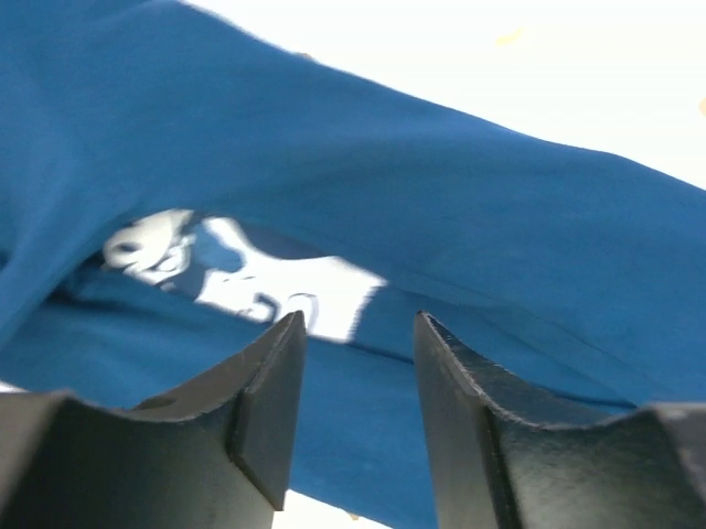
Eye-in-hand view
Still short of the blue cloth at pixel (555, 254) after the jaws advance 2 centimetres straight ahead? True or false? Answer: True
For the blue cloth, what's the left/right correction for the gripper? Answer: 8.9 centimetres right
